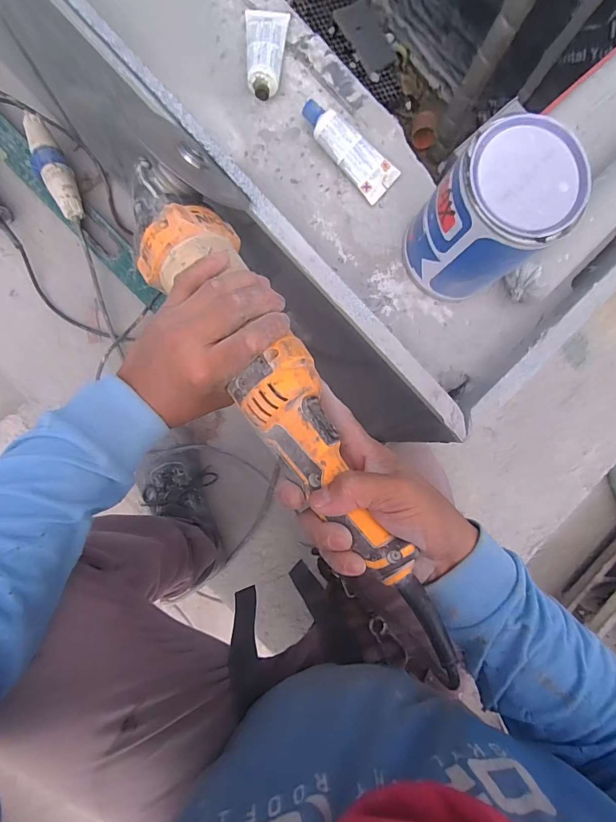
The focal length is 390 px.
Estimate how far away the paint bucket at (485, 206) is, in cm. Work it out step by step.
Endpoints: (562, 124), (434, 298)
Actual span ≈ 18.8 cm
Span in pixels = √((562 - 434)² + (298 - 124)²) = 216 px
Distance from the camera = focal length · actual span / span in pixels = 390 · 18.8 / 216 = 33.9 cm
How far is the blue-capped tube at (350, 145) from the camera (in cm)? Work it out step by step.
Endpoints: (302, 107), (387, 191)
Actual span ≈ 12.0 cm
Span in pixels = √((387 - 302)² + (191 - 107)²) = 120 px
Distance from the camera = focal length · actual span / span in pixels = 390 · 12.0 / 120 = 39.0 cm
